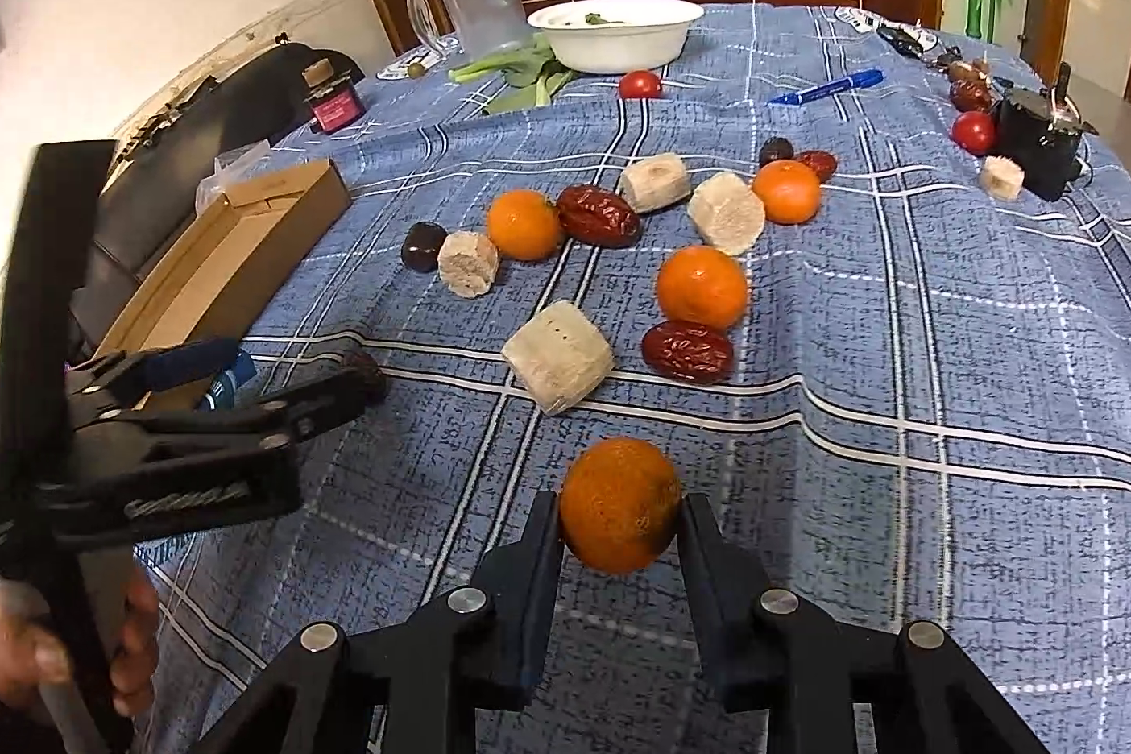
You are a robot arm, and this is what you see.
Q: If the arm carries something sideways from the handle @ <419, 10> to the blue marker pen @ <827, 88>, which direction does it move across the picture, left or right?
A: right
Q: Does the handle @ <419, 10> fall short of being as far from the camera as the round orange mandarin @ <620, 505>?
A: no
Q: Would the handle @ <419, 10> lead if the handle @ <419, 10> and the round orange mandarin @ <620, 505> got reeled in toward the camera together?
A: no
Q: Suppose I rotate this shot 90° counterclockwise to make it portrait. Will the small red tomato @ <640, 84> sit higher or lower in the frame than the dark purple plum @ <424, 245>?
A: higher
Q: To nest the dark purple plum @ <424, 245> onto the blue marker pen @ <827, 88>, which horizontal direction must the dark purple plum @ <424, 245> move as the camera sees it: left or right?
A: right
